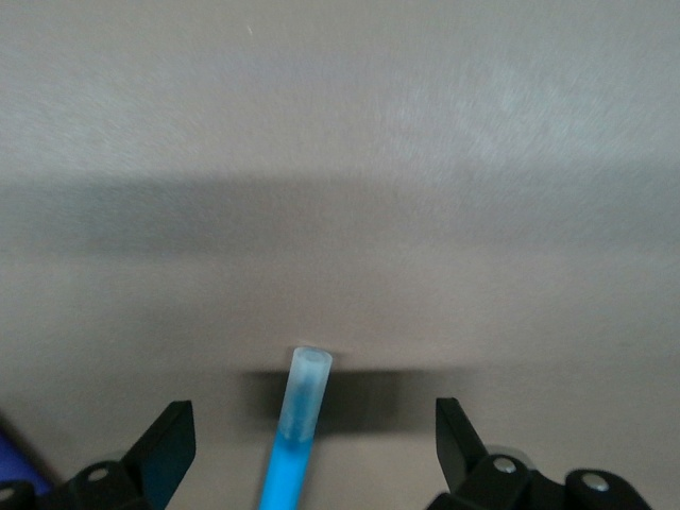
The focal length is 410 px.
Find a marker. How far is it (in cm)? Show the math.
Pixel: (296, 425)
Edges: (278, 426), (313, 435)
Size in the image = √((313 − 278)² + (435 − 426)²) = 36 px
Real size ≈ 1.5 cm
Depth = focal length × real size ÷ size in the image = 410 × 1.5 ÷ 36 = 17.1 cm
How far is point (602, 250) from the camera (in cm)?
15.7
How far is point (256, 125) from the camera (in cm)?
15.1
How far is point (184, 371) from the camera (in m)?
0.172
